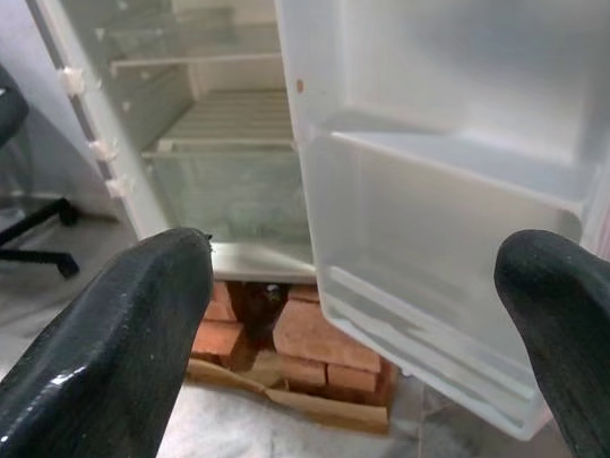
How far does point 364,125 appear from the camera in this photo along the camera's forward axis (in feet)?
1.792

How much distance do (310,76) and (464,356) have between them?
16.10 inches

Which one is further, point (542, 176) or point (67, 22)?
point (67, 22)

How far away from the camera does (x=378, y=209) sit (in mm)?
595

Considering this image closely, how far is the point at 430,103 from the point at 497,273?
439 millimetres

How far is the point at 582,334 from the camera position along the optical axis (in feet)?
0.236

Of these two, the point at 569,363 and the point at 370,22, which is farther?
the point at 370,22

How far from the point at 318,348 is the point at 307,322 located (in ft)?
0.197

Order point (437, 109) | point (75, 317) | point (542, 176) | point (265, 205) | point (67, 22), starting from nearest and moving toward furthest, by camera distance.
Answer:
point (75, 317) < point (542, 176) < point (437, 109) < point (67, 22) < point (265, 205)

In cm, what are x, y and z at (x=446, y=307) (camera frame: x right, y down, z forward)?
(18.9, 10.6, 61.0)

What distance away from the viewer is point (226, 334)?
1027mm

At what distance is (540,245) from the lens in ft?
0.278

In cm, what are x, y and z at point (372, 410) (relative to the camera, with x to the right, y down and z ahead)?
(13.1, 34.9, 88.3)

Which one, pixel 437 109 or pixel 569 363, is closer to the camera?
pixel 569 363

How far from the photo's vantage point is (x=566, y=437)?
0.258 ft

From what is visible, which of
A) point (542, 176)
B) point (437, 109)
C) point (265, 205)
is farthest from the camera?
point (265, 205)

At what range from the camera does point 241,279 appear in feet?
3.124

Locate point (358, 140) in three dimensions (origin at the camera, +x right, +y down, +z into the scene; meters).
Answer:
(0.062, -0.103, 0.537)

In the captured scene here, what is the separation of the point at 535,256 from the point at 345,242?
579 mm

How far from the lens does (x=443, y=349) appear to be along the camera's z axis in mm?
630

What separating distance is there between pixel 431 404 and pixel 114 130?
2.581ft

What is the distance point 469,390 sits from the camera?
612 millimetres

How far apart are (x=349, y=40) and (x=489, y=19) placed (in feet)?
0.500
